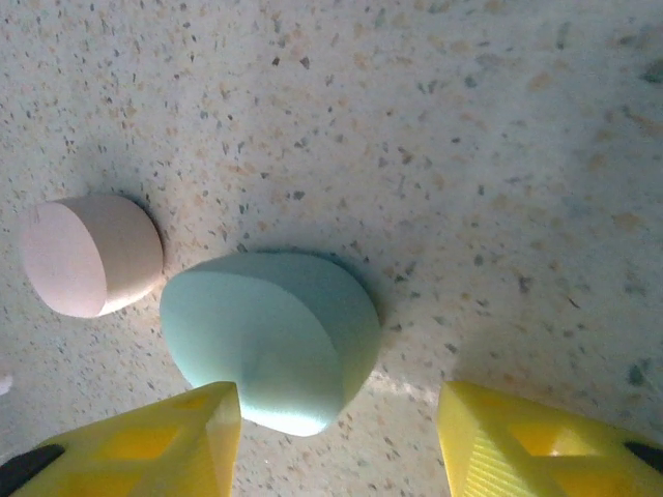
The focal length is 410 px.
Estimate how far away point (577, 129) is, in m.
0.069
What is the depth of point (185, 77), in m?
0.113
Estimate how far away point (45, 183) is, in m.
0.175
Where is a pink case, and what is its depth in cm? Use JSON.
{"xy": [91, 254], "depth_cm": 12.1}
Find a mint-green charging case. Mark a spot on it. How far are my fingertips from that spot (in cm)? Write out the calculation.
Where the fingertips would meet: at (339, 403), depth ≈ 9.3 cm
Mint-green charging case: at (270, 335), depth ≈ 8.7 cm
Ahead = object depth - fingertip depth = 8.7 - 9.3 = -0.6 cm
Right of the fingertips ≈ -1.5 cm
Down from the fingertips ≈ -1.7 cm
Total distance = √(ahead² + right² + down²) = √((-0.6)² + (-1.5)² + (-1.7)²) = 2.3 cm
